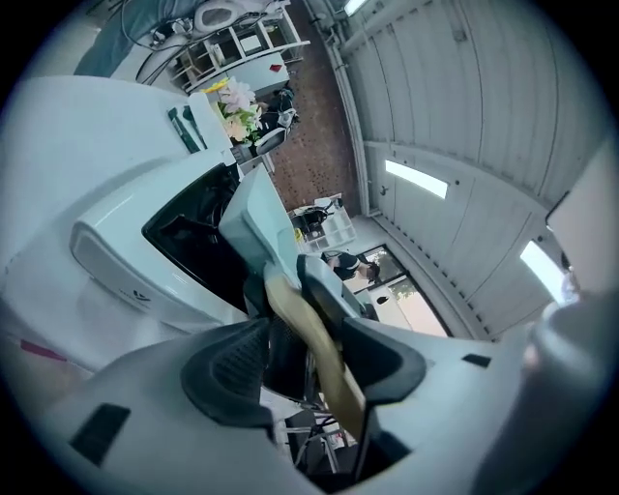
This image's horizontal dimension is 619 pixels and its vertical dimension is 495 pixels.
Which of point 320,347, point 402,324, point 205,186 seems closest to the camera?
point 320,347

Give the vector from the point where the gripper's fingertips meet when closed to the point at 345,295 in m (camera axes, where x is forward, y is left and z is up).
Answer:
(0.011, -0.025, 0.013)

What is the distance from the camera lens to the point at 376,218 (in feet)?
11.823

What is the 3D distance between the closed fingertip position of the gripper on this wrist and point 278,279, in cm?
4.5

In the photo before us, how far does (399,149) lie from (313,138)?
1688 millimetres

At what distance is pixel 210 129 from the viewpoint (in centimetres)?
23.7

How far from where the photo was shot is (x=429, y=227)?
2153 millimetres

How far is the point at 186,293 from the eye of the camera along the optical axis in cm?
8.6

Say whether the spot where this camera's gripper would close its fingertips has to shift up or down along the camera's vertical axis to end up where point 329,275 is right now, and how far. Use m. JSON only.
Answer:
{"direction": "up", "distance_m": 0.033}

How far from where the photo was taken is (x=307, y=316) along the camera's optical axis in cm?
10.2

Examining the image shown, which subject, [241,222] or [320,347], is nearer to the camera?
[320,347]

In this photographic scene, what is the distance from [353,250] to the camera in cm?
333.9

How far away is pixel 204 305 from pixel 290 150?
10.832 feet

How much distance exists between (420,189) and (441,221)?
64.4 cm

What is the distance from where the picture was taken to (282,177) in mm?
3003

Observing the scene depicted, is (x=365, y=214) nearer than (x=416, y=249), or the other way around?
(x=416, y=249)

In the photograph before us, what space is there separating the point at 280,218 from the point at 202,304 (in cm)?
24.7

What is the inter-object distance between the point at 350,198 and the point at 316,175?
1.151 meters

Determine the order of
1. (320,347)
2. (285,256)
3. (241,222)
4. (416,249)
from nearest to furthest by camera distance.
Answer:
(320,347), (241,222), (285,256), (416,249)

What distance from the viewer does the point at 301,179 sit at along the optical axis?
3121 mm

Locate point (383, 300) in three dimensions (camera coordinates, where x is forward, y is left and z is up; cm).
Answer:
(262.0, -149.0, -102.4)

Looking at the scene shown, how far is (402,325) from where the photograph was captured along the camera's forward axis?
225.0cm

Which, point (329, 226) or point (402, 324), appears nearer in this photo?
point (402, 324)

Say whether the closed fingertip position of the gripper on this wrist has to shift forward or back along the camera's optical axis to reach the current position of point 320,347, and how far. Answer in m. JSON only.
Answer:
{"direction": "back", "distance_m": 0.021}

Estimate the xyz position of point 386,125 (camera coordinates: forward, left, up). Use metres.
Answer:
(1.986, -1.412, 2.231)

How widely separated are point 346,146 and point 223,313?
3.685 meters

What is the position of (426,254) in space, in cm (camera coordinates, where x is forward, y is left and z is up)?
(248.5, -237.8, -12.5)
